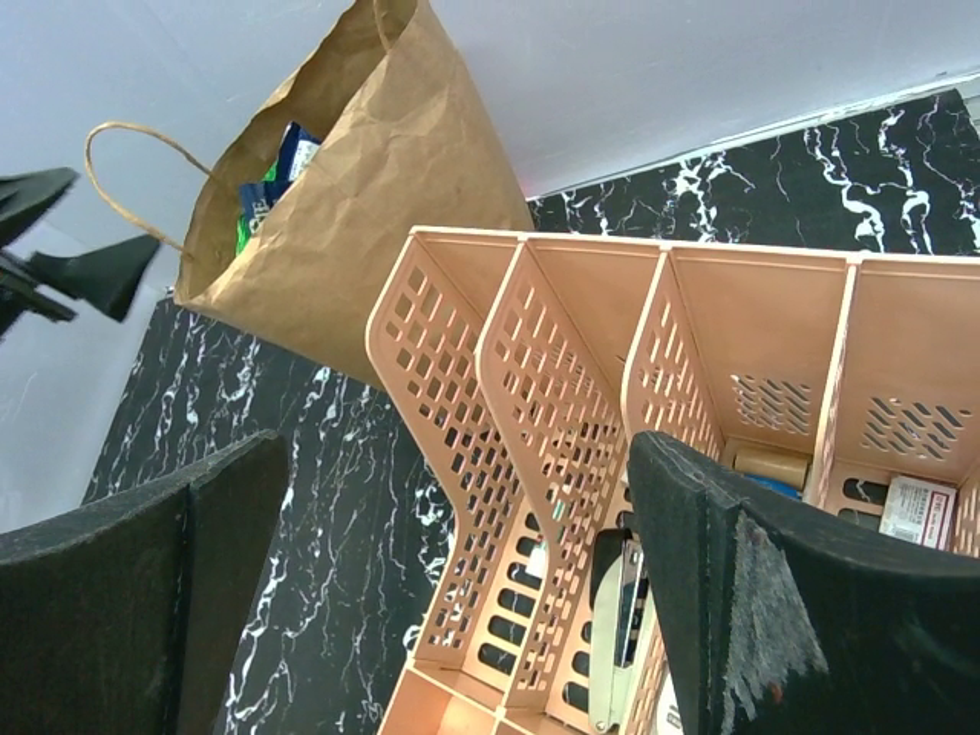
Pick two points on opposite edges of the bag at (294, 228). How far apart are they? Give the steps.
Real span: about 27.3 cm
Opposite edges: (174, 288), (493, 131)
Span in pixels = sqrt((493 - 174)^2 + (288 - 131)^2) = 356 px
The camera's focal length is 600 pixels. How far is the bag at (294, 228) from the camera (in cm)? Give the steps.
Distance = focal length * real span / span in pixels = 600 * 27.3 / 356 = 46.0 cm
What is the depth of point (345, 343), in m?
0.465
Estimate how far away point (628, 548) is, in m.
0.472
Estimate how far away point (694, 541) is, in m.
0.104
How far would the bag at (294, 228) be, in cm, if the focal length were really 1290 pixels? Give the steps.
Distance = focal length * real span / span in pixels = 1290 * 27.3 / 356 = 98.9 cm
